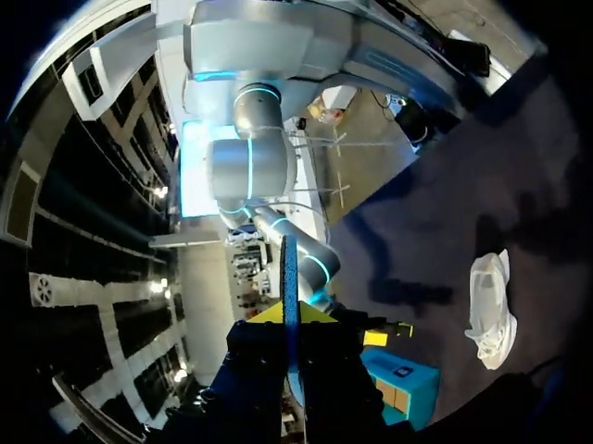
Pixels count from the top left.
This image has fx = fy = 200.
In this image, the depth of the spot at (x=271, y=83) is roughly 404 mm.
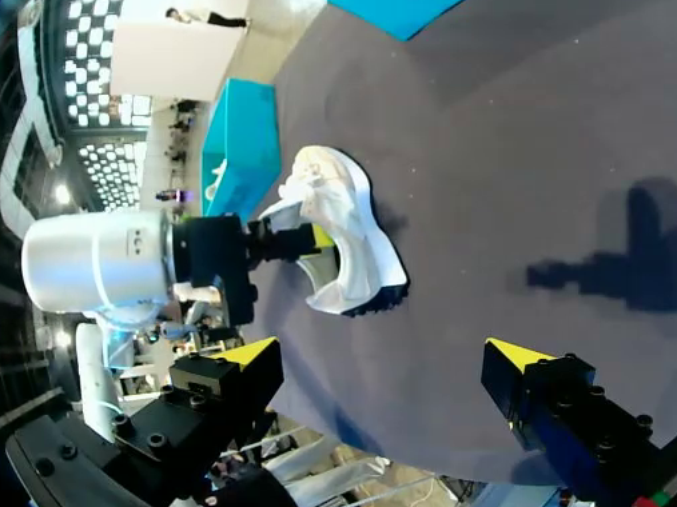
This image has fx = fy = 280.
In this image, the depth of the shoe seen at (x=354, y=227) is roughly 362 mm.
